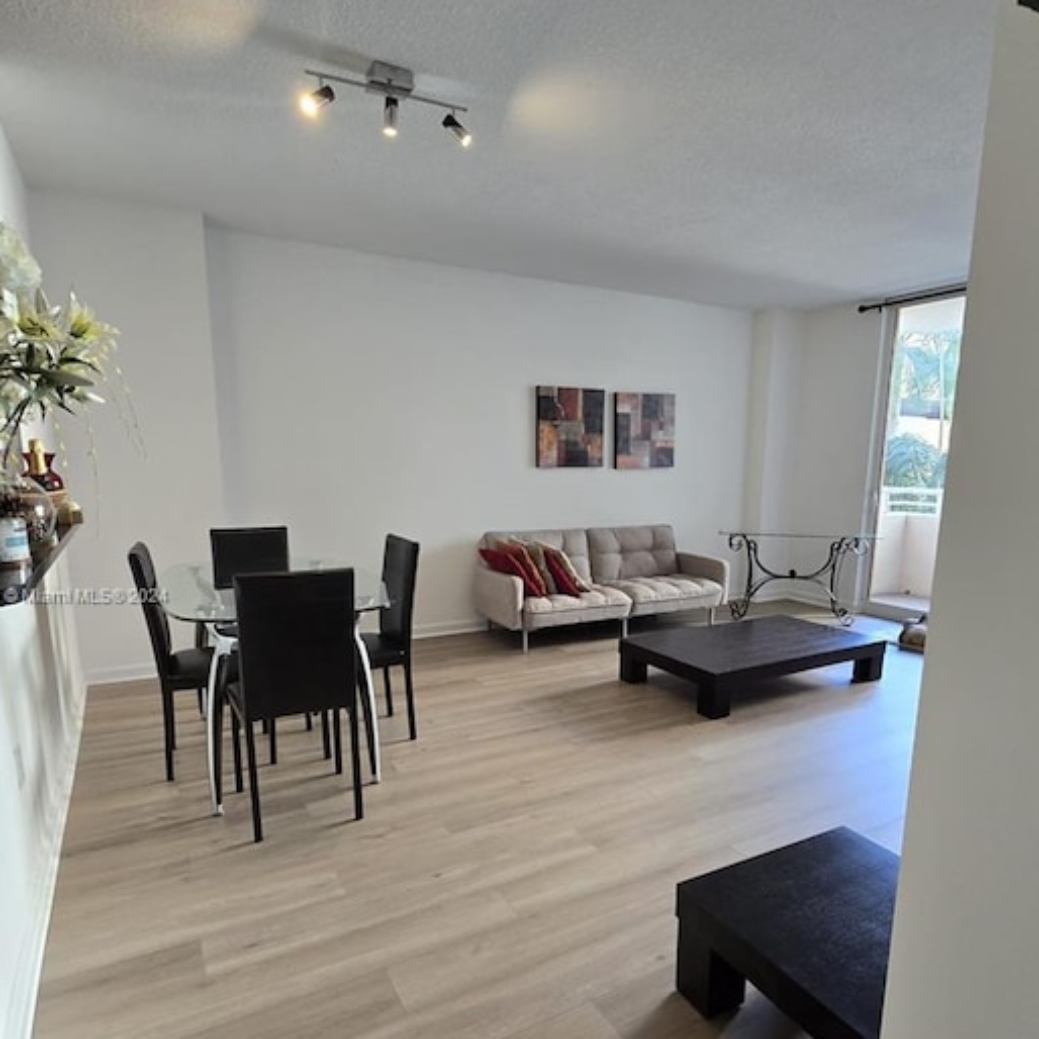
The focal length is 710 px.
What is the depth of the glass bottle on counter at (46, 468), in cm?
245.3
